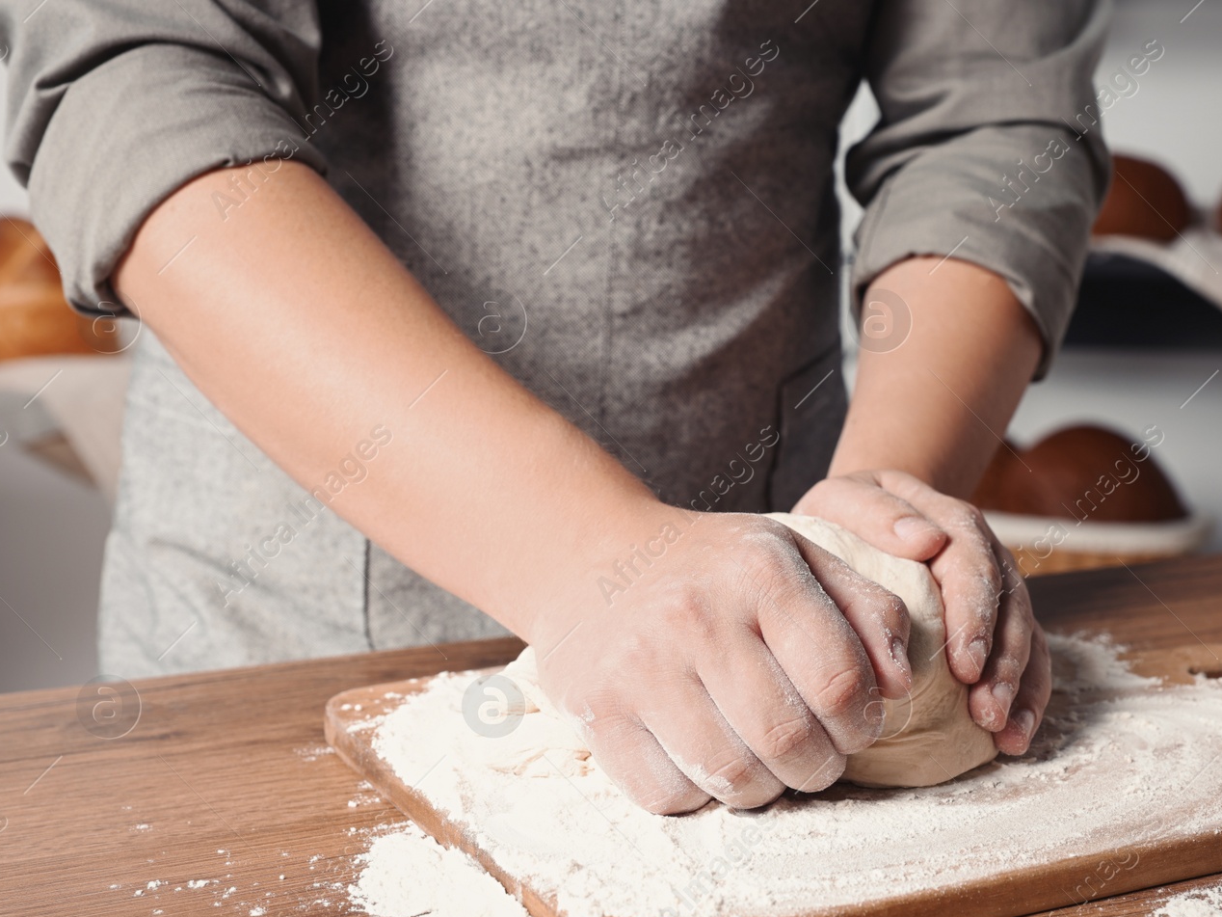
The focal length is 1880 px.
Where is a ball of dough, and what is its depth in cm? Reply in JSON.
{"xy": [905, 732], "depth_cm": 75.8}
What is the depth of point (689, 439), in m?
1.017
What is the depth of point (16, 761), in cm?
80.6
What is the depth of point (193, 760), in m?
0.806
